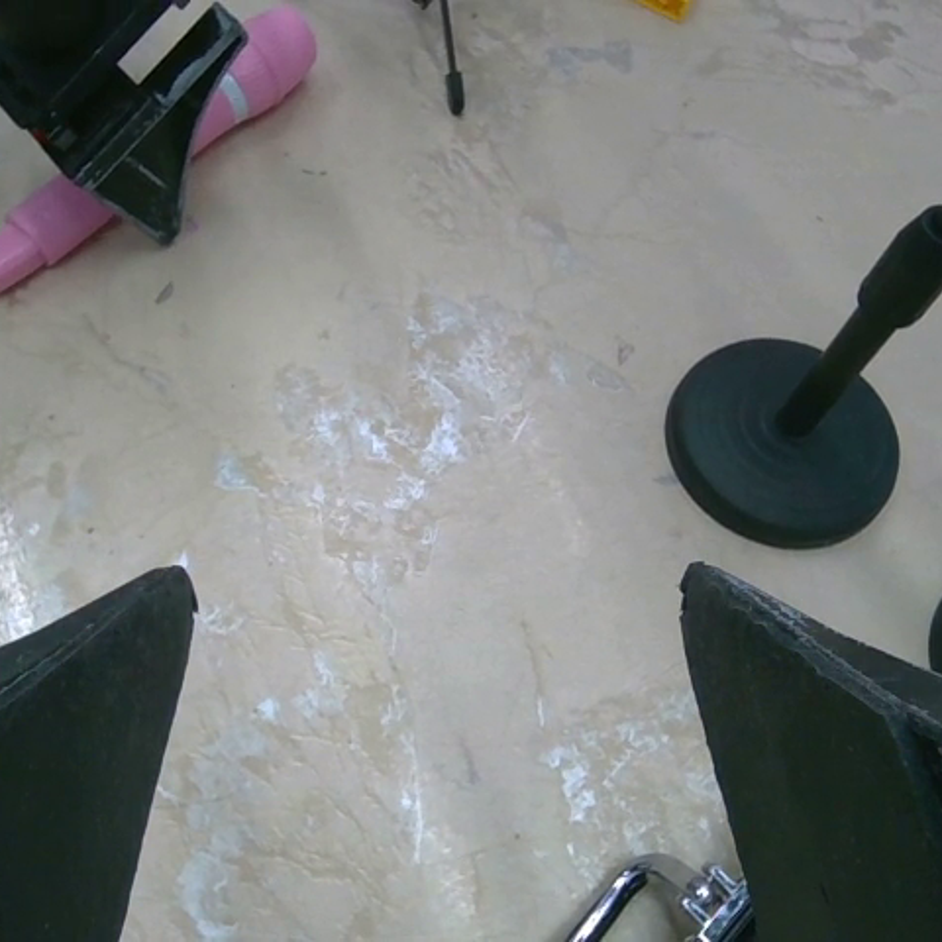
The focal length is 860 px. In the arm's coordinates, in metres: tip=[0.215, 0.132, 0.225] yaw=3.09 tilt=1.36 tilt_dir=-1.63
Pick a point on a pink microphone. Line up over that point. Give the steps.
Pink microphone: at (59, 216)
Where the gripper would land: (411, 832)
Error right in the image ≈ -0.184 m
Error up in the image ≈ 0.279 m
Image right, in the arm's axes = (cos(yaw), sin(yaw)) = (cos(3.09), sin(3.09)) = (-0.999, 0.052)
Image up, in the arm's axes = (-sin(yaw), cos(yaw)) = (-0.052, -0.999)
Move = error right * image right + error up * image up = -0.184 * (-0.999, 0.052) + 0.279 * (-0.052, -0.999) = (0.169, -0.288) m
New position = tip + move = (0.215, 0.132) + (0.169, -0.288) = (0.384, -0.156) m
Length of the move = sqrt(0.169^2 + (-0.288)^2) = 0.334 m
Lined up before moving (within 0.02 m)? 0.334 >= 0.02, so no
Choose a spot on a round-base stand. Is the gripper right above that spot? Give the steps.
Round-base stand: at (791, 491)
Where the gripper would land: (411, 832)
Error right in the image ≈ 0.169 m
Error up in the image ≈ 0.143 m
Image right, in the arm's axes = (cos(yaw), sin(yaw)) = (cos(3.09), sin(3.09)) = (-0.999, 0.052)
Image up, in the arm's axes = (-sin(yaw), cos(yaw)) = (-0.052, -0.999)
Move = error right * image right + error up * image up = 0.169 * (-0.999, 0.052) + 0.143 * (-0.052, -0.999) = (-0.176, -0.134) m
New position = tip + move = (0.215, 0.132) + (-0.176, -0.134) = (0.039, -0.002) m
Length of the move = sqrt((-0.176)^2 + (-0.134)^2) = 0.221 m
Lined up (within 0.02 m)? 0.221 >= 0.02, so no
